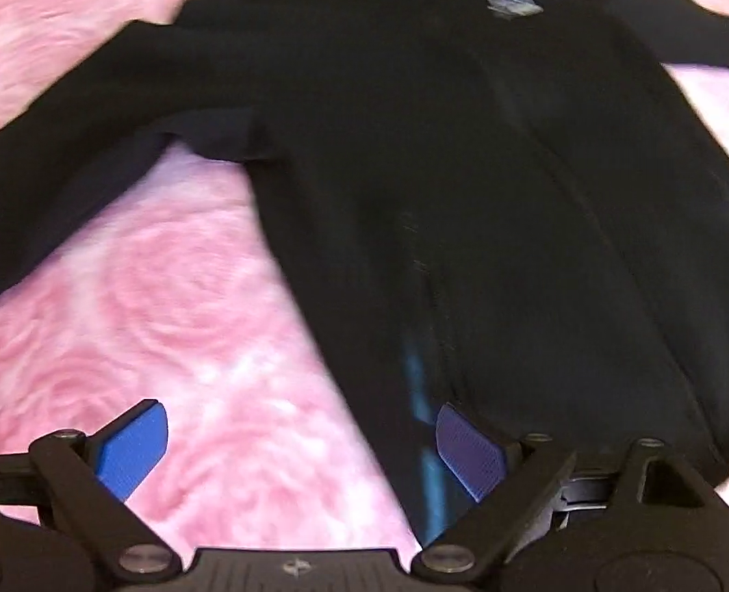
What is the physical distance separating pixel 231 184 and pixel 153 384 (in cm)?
15.1

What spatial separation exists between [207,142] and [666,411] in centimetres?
38.1

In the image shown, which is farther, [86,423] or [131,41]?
[131,41]

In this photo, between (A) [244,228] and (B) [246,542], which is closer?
(B) [246,542]

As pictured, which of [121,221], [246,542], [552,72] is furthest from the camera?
[552,72]

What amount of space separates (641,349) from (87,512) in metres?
0.353

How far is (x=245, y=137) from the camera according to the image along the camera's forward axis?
13.94 inches

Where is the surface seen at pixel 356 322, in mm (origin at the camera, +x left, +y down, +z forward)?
(5, 16, 315)

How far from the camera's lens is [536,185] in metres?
0.371

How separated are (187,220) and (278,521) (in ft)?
0.676

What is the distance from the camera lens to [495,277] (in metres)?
0.335

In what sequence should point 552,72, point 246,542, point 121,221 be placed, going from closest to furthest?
point 246,542
point 121,221
point 552,72

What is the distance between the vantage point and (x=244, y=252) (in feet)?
1.078

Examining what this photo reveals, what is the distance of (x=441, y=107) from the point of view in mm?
392

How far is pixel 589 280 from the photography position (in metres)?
0.341

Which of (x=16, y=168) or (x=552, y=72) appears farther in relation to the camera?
(x=552, y=72)

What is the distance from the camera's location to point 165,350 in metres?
0.297

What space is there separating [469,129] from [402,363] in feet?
0.657

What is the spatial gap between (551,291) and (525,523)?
0.288 metres

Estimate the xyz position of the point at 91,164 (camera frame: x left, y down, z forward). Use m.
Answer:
(0.193, -0.095, 0.319)

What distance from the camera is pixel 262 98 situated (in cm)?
36.8

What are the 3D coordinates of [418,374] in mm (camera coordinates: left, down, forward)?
(-33, 47, 304)

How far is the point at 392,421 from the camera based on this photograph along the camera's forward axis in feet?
0.954
